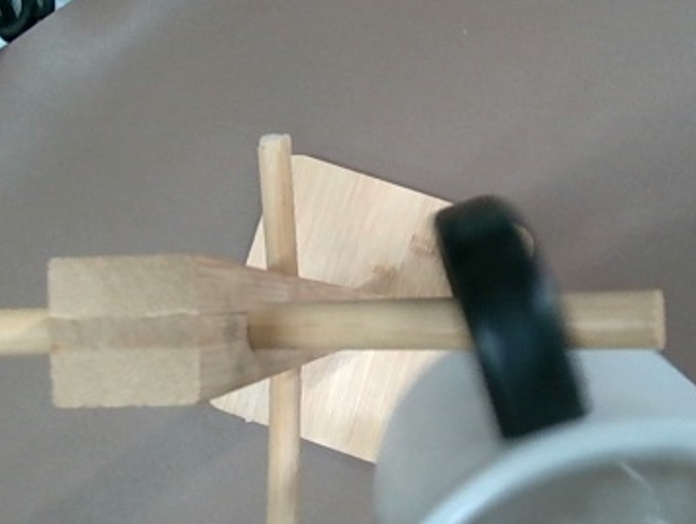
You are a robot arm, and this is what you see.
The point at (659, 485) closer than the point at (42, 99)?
yes

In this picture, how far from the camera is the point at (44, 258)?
~49.8 cm

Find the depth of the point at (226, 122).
~48.5 cm

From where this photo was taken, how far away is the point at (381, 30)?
~47.4 cm

